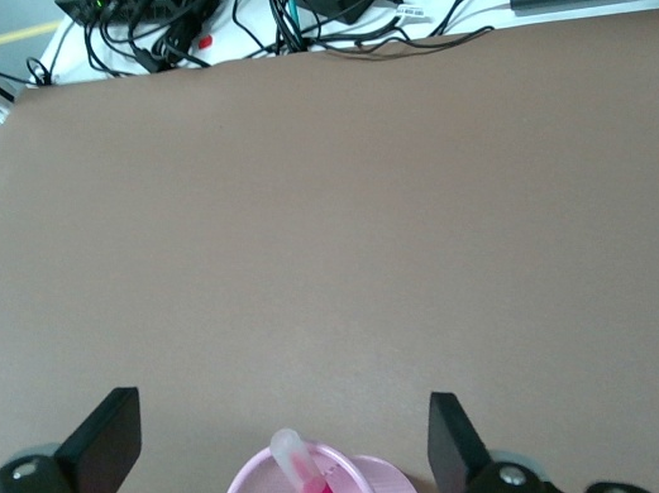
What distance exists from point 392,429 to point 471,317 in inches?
3.64

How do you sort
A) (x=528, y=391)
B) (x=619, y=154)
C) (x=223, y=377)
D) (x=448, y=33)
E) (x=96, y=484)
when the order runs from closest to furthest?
(x=96, y=484), (x=528, y=391), (x=619, y=154), (x=223, y=377), (x=448, y=33)

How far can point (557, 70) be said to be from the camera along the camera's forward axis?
0.391 meters

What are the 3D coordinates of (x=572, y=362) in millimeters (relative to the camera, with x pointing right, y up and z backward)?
(150, -71, -307)

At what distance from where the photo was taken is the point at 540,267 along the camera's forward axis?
337mm

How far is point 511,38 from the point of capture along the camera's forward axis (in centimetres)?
42.1

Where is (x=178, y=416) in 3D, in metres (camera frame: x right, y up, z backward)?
(-0.124, -0.140, -0.403)

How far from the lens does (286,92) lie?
507 millimetres

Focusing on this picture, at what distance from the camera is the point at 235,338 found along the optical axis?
1.350 ft

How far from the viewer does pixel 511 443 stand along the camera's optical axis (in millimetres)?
302

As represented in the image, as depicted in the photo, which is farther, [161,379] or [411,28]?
[411,28]

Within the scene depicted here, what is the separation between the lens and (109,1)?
0.670 m

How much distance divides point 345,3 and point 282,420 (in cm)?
41.1

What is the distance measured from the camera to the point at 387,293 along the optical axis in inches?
14.70

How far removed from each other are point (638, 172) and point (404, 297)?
181 mm

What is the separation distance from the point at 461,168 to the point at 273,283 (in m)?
0.180

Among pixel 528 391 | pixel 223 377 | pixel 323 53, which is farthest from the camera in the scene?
pixel 323 53

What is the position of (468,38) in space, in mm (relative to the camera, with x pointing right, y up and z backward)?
(125, 187, -439)

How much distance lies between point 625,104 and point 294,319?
296mm

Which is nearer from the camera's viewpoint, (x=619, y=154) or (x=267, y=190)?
(x=619, y=154)

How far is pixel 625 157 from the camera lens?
34.3cm

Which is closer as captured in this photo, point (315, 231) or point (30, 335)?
point (315, 231)

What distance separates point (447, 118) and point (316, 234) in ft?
0.485
